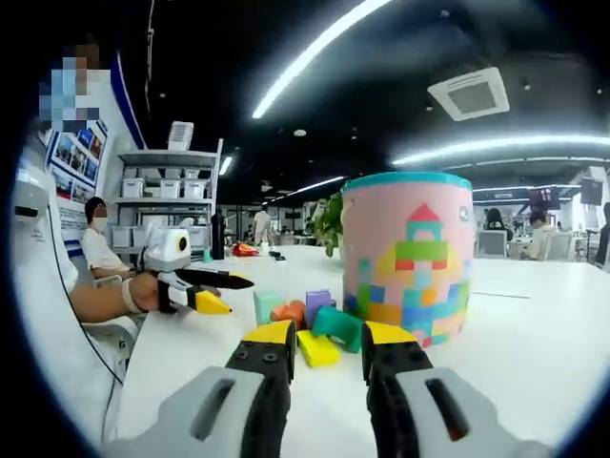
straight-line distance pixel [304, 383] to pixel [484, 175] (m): 6.26
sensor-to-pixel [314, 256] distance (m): 1.02
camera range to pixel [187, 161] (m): 2.07
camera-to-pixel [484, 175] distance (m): 4.04
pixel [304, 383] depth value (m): 0.14
